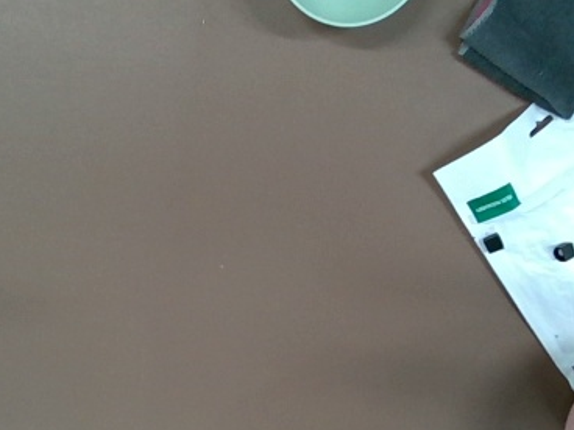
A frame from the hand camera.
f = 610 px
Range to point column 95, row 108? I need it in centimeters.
53.5
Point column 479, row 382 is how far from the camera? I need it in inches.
23.3
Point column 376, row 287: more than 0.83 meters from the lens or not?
no
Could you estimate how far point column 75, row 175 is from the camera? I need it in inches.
21.4
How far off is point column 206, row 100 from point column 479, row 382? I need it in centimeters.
37.6
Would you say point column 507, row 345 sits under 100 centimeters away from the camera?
yes
